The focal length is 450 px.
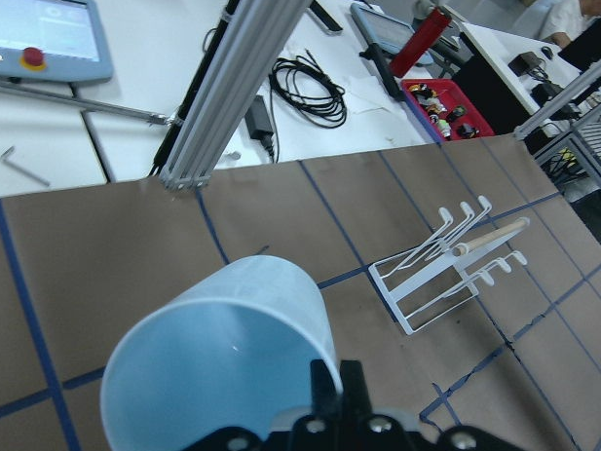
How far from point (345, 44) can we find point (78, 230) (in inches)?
41.62

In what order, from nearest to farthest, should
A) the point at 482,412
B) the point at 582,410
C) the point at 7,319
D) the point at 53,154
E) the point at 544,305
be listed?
the point at 7,319 → the point at 53,154 → the point at 482,412 → the point at 582,410 → the point at 544,305

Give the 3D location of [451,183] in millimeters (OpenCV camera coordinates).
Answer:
(366, -102, 1091)

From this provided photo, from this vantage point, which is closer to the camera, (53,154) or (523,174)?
(53,154)

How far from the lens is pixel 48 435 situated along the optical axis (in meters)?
0.438

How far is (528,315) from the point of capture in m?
0.954

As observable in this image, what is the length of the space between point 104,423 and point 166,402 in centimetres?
2.9

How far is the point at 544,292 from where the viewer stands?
3.407 ft

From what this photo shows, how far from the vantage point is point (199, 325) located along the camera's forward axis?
7.90 inches

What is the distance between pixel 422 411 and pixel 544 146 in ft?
5.370

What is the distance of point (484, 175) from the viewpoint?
3.940 feet

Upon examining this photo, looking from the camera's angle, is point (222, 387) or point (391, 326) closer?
point (222, 387)

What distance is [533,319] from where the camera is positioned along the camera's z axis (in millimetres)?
956

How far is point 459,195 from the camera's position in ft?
3.540

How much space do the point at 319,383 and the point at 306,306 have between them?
2.8 cm

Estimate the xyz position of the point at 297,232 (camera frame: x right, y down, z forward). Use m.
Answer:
(-0.005, 0.011, 0.748)

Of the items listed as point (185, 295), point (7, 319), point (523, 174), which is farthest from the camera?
point (523, 174)

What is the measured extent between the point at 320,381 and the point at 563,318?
3.511 feet

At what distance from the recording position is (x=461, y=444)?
4.05 inches

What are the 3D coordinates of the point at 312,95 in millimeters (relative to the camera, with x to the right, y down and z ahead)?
(29, -321, 1120)

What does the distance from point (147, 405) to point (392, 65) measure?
140.5cm

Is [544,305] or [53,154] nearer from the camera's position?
[53,154]

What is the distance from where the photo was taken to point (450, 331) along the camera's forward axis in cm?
80.7
